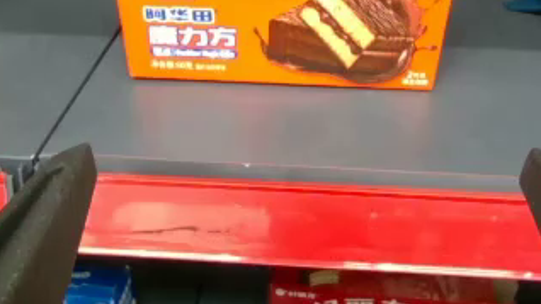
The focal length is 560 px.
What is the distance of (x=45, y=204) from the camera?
9.9 cm

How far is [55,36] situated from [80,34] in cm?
1.7

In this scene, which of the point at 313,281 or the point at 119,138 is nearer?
the point at 119,138

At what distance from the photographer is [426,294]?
596 mm

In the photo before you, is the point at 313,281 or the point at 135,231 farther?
the point at 313,281

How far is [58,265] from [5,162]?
0.656ft

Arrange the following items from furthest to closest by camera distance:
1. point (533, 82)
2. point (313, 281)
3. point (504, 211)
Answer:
1. point (313, 281)
2. point (533, 82)
3. point (504, 211)

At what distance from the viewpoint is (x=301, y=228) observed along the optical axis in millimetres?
269

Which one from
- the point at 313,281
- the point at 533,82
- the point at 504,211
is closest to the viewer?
the point at 504,211

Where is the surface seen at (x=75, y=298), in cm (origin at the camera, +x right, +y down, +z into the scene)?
(-20.3, 15.4, 57.2)

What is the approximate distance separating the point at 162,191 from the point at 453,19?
0.866ft

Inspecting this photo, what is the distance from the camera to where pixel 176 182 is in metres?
0.267

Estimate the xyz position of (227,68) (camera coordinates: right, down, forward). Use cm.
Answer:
(-2.5, -4.8, 32.8)

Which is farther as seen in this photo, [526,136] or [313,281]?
[313,281]

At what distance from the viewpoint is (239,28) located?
31.4cm

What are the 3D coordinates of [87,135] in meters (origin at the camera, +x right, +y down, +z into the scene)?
(-0.095, -0.008, 0.290)

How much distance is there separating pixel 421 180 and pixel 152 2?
0.570ft

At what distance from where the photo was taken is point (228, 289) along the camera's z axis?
72.9 cm

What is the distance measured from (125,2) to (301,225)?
158 mm

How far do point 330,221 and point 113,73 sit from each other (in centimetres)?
16.8

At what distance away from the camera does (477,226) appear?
10.22 inches

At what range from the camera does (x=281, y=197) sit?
0.867 feet

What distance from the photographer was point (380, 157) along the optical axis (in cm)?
27.3
